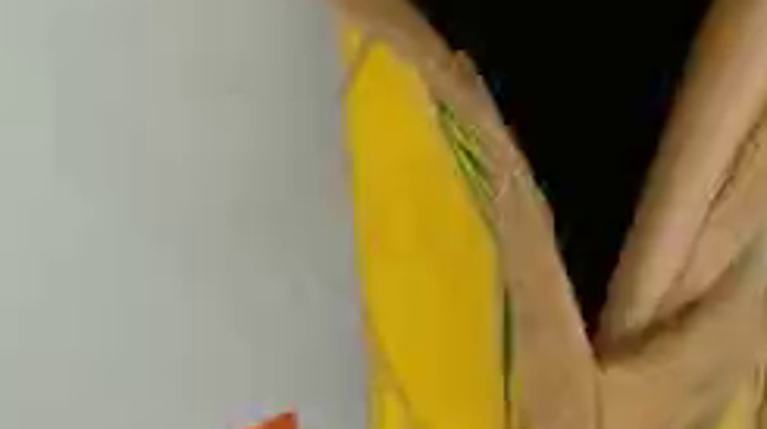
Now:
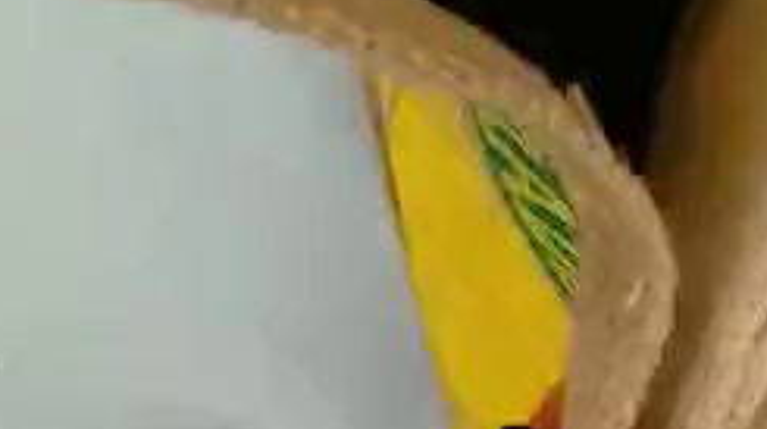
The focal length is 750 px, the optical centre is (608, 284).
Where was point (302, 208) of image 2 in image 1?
[175, 303]
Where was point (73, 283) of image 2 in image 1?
out of view
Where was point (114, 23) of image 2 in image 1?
out of view
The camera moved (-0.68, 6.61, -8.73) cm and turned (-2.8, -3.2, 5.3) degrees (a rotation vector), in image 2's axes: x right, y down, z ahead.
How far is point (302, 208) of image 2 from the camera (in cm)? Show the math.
Same point in image 1: (175, 303)
Lens distortion: small
Corrected for the turn = (175, 303) rotated by (2.8, 3.2, -5.3) degrees = (231, 303)
Shift in y = 303 - 208 = 95 px
Pixels from centre = 303 - 284 = 19 px
Depth = (focal length × move down - pixels from centre × move ahead) / shift = (750 × 6.61 - 19 × (-8.73)) / 95 = (4957.5 - (-165.87)) / 95 = 5123.37 / 95 = 53.9 cm
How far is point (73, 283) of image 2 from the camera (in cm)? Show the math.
Same point in image 1: out of view, so can't triangulate
Estimated depth ≈ 56.3 cm
